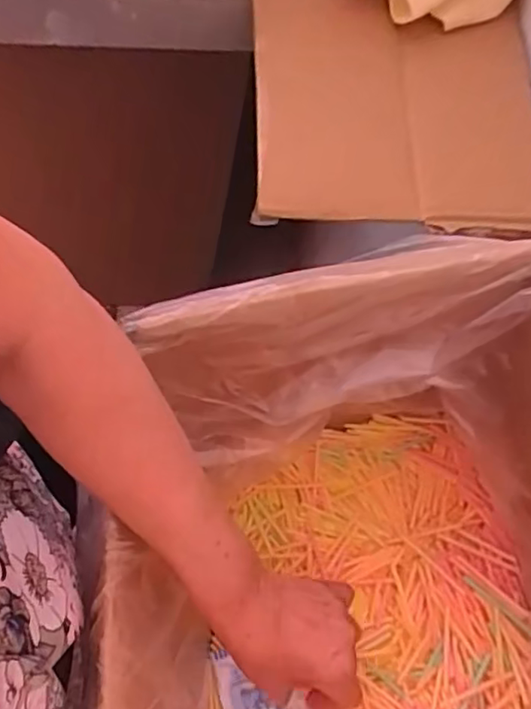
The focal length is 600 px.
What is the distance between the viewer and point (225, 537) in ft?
1.13

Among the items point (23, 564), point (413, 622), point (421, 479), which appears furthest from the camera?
point (421, 479)

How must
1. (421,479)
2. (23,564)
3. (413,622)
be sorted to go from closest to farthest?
(23,564) → (413,622) → (421,479)

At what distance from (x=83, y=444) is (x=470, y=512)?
1.117ft

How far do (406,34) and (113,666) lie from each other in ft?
1.86

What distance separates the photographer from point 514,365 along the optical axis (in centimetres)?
38.8

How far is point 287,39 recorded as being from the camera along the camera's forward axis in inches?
26.88

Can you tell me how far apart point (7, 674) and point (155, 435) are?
13.6cm

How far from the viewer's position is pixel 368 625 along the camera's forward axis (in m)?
0.47

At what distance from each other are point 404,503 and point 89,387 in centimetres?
33.1

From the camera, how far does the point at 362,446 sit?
54.3 centimetres

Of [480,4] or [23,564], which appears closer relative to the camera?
[23,564]

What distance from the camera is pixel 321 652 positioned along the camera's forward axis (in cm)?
35.5

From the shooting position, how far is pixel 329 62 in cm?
66.4

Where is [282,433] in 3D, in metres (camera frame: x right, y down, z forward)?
(0.010, 0.061, 0.430)

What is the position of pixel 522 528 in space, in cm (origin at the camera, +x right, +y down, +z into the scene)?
(19.2, 13.9, 47.7)

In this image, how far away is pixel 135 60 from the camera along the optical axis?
608mm

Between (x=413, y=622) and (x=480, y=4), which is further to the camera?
(x=480, y=4)

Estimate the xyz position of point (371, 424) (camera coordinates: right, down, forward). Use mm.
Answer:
(89, 67, 541)

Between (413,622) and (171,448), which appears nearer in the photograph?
(171,448)

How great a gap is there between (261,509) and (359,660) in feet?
0.48

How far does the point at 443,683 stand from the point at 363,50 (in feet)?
1.83

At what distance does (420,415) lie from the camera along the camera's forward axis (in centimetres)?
52.8
